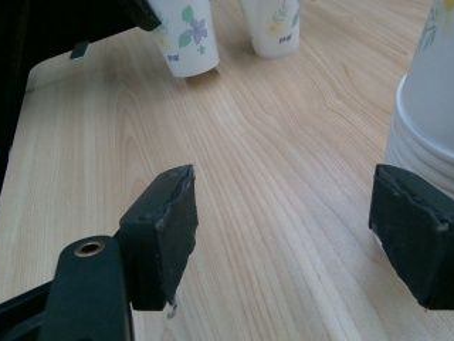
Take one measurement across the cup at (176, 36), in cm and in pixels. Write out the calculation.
Real size ≈ 5.5 cm
Opposite edges: (156, 40), (213, 31)
Size in the image = √((213 - 156)² + (40 - 31)²) = 58 px
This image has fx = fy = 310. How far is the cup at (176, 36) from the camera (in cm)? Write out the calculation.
Depth = focal length · real size / size in the image = 310 · 5.5 / 58 = 29.4 cm
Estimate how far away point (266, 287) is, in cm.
18.4
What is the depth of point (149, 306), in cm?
7.1
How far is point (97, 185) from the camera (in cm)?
26.5
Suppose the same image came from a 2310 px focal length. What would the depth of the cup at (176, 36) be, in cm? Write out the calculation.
Depth = focal length · real size / size in the image = 2310 · 5.5 / 58 = 219.1 cm
